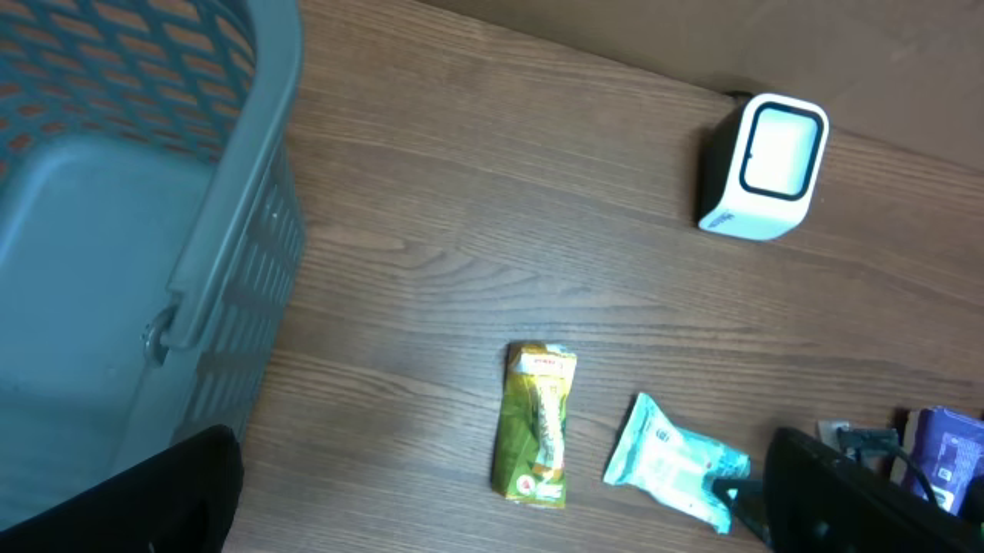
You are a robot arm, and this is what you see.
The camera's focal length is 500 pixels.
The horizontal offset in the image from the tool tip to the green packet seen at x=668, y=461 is 159 mm to the right.
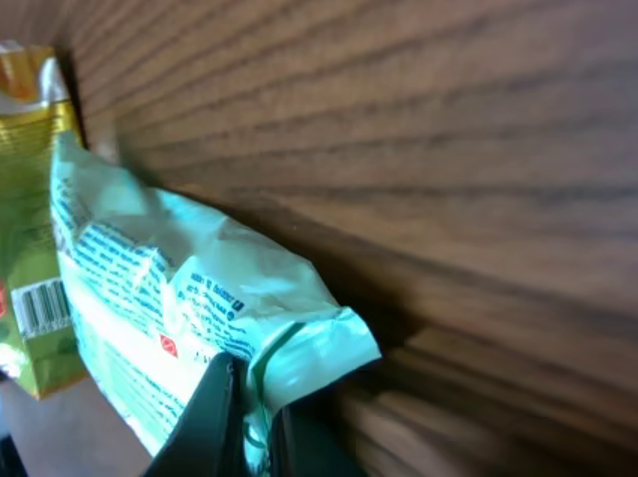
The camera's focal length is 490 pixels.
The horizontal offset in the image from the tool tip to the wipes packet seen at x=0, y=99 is 94 mm to the left.
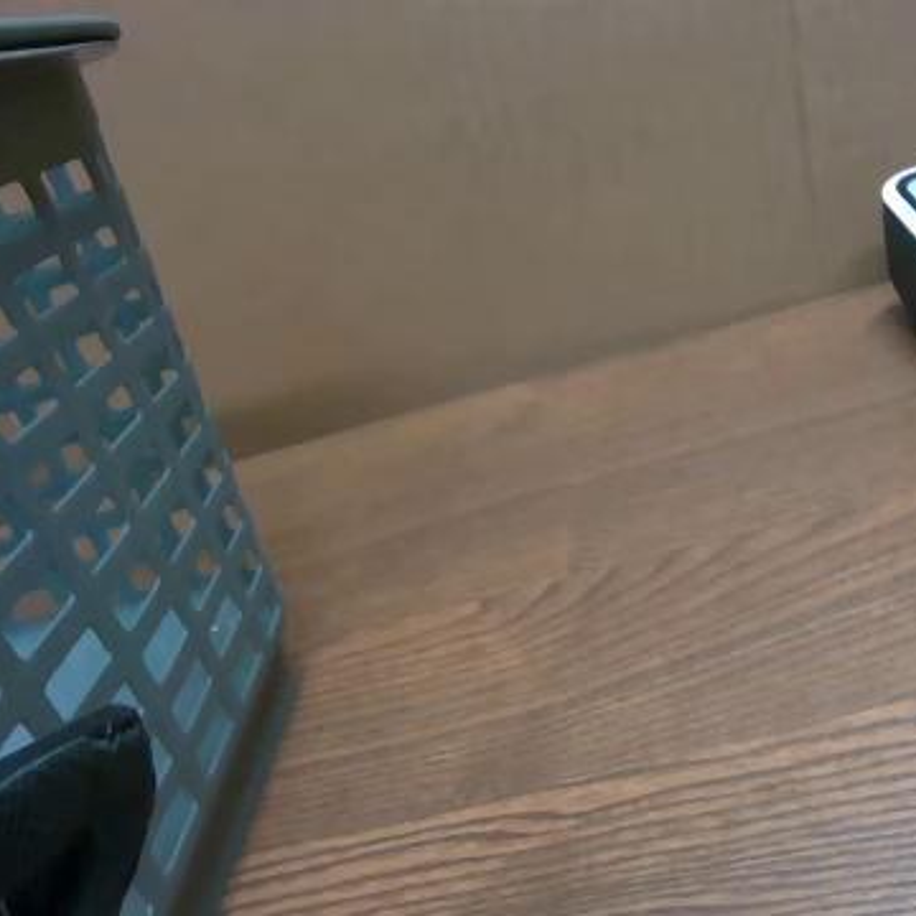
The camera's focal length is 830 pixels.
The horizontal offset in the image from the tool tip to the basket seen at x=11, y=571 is 146 mm to the left.
